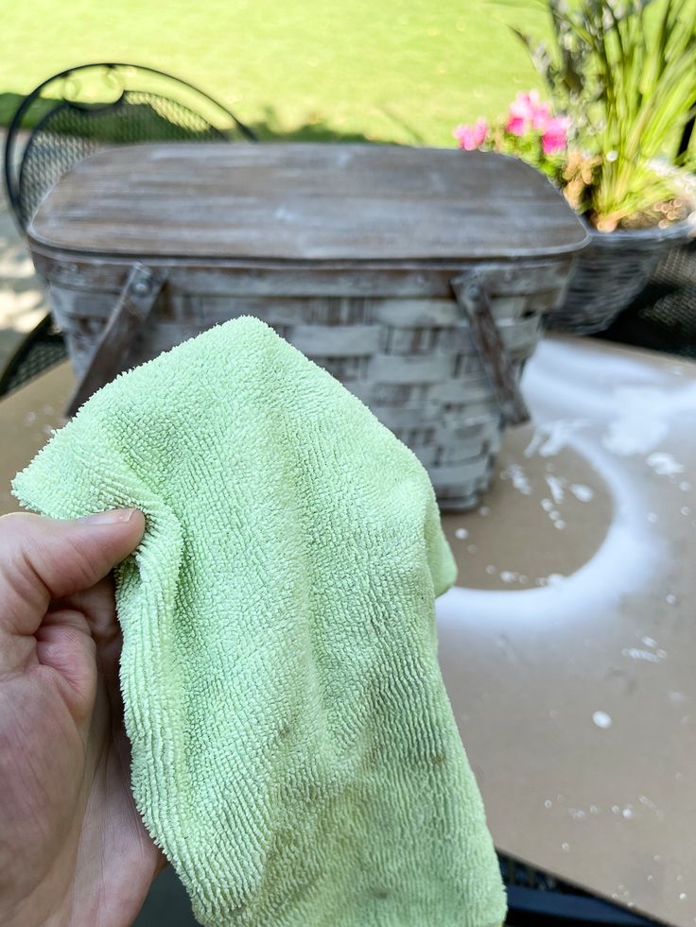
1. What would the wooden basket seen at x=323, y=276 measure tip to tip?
Roughly 38.0 cm
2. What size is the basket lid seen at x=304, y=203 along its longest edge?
Roughly 39.6 cm
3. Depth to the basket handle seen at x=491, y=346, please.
Roughly 58.4 cm
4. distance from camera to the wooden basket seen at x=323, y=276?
Roughly 54.0 cm
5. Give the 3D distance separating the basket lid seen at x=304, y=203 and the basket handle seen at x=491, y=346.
Roughly 17.5 cm
